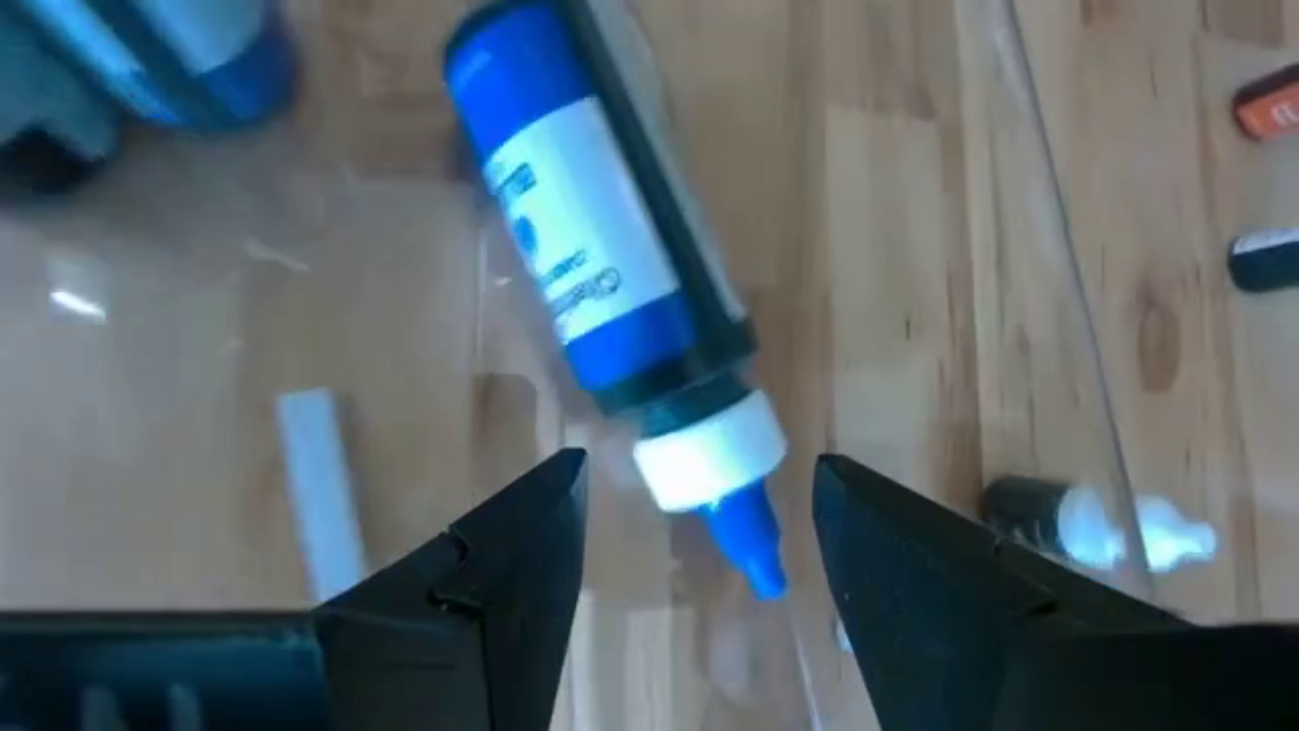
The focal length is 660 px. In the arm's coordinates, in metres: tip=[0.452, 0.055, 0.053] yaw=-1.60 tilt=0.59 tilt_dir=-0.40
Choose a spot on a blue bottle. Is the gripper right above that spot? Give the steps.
Blue bottle: pixel (579, 171)
Going straight down, the gripper lands at: (704, 487)
Offset right in the image ≈ -0.024 m
Offset up in the image ≈ 0.051 m
Image right, in the arm's axes = (cos(yaw), sin(yaw)) = (cos(-1.60), sin(-1.60)) = (-0.029, -1.000)
Image up, in the arm's axes = (-sin(yaw), cos(yaw)) = (1.000, -0.029)
Move = offset right × image right + offset up × image up = -0.024 × (-0.029, -1.000) + 0.051 × (1.000, -0.029) = (0.052, 0.023) m
Target = tip + move = (0.452, 0.055) + (0.052, 0.023) = (0.504, 0.078) m
Distance to move = √(0.052² + 0.023²) = 0.057 m
Lined up (within 0.02 m)? 0.057 ≥ 0.02, so no
